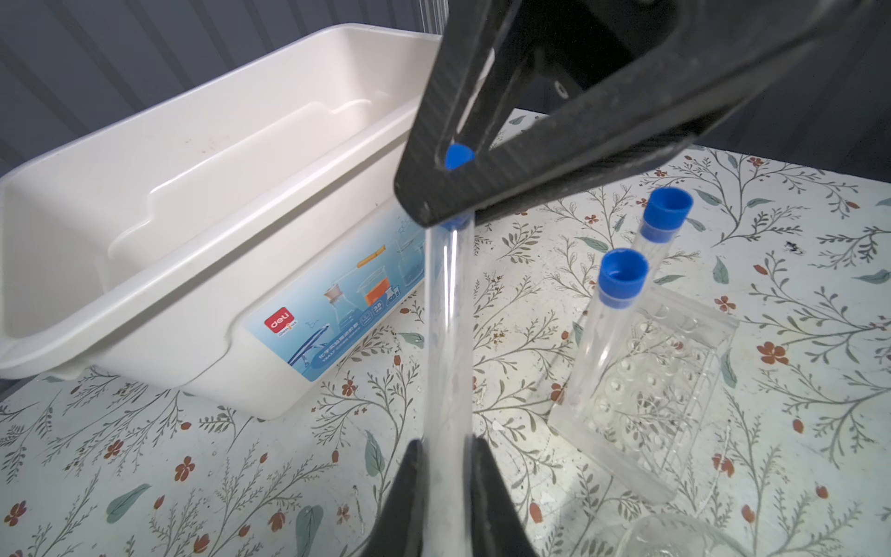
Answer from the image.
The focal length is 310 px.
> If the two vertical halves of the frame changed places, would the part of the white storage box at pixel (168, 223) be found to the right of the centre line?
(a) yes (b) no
a
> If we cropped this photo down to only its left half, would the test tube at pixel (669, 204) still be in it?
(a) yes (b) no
b
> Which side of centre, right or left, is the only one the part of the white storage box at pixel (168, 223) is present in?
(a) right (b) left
b
